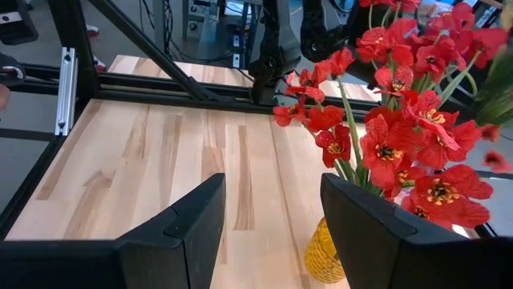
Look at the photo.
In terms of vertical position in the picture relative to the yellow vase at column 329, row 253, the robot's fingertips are further up.
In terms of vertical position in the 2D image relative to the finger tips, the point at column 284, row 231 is further down.
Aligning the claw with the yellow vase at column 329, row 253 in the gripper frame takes 80 millimeters to the right and 186 millimeters down.
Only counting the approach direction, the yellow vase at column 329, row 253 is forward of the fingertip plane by 154 millimeters.
